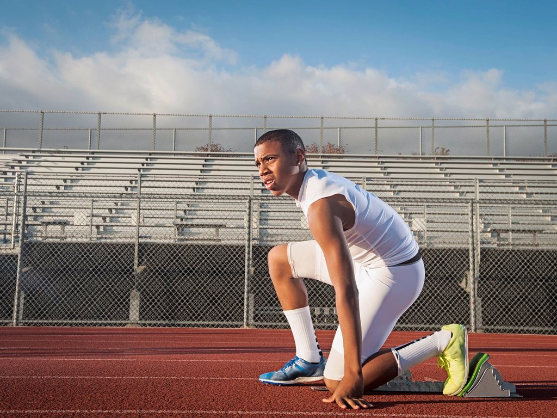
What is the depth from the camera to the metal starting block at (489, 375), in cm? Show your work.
Edge pixels: (457, 395), (519, 395)
Real size parallel to the image plane ≈ 35.7 cm
Apparent size = 519 - 457 = 62 px
Focal length ≈ 540 px
Distance from the camera = focal length · real size / apparent size = 540 · 35.7 / 62 = 310.9 cm
